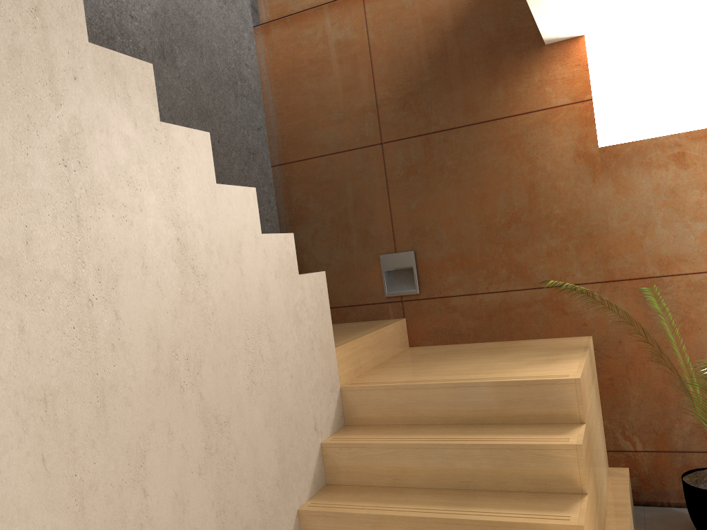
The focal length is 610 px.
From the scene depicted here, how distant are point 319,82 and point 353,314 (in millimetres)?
1487

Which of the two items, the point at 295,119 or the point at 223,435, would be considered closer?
the point at 223,435

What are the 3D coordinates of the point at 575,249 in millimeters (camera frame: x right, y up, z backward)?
(1205, 84, -3324)

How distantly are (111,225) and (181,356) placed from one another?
0.46m

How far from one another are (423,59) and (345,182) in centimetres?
87

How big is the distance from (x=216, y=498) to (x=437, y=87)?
2.58 meters

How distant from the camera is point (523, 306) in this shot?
3455mm

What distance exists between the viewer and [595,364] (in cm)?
330

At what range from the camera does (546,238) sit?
133 inches

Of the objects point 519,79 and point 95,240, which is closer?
point 95,240

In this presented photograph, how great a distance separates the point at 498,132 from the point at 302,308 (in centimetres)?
163

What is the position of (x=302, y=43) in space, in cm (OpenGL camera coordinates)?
(-32, 142, -391)

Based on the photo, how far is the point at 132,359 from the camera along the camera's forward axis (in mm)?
1695

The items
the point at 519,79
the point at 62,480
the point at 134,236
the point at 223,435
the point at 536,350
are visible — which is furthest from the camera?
the point at 519,79

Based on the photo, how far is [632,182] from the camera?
319 centimetres

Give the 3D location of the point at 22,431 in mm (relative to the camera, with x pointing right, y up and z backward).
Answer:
(-742, -374, -1372)

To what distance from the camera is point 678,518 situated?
10.1 feet

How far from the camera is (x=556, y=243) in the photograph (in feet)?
11.0

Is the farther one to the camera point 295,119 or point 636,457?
point 295,119

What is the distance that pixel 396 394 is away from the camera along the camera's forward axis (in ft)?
8.92

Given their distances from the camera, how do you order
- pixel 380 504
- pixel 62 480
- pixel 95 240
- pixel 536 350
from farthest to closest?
pixel 536 350, pixel 380 504, pixel 95 240, pixel 62 480

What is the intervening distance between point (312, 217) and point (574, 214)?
5.24 ft

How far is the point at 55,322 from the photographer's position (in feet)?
4.86
